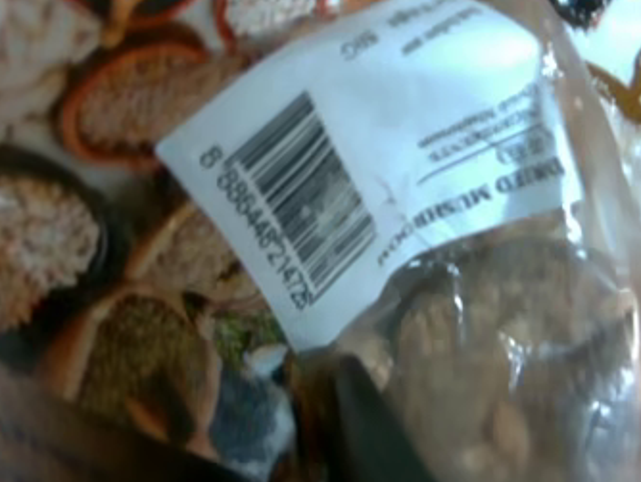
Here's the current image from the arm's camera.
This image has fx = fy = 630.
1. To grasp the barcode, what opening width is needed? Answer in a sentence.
The width of the barcode is 1.3 cm.
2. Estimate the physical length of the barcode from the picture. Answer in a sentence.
Tip to tip, the barcode measures about 2.5 cm.
